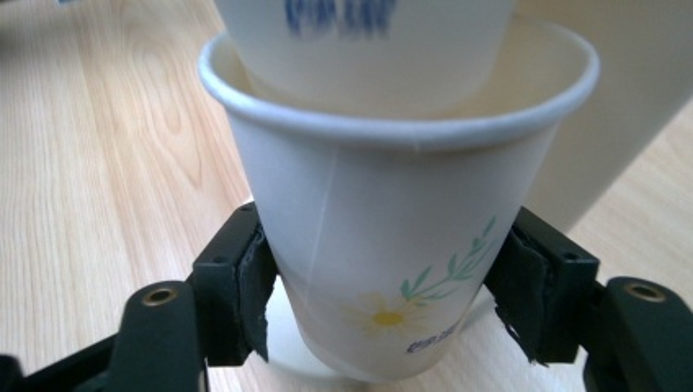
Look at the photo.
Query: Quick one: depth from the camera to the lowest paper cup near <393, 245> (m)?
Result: 0.056
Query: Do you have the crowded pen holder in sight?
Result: no
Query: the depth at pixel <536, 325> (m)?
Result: 0.073
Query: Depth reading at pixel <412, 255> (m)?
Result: 0.057
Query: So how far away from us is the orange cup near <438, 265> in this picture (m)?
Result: orange cup not found
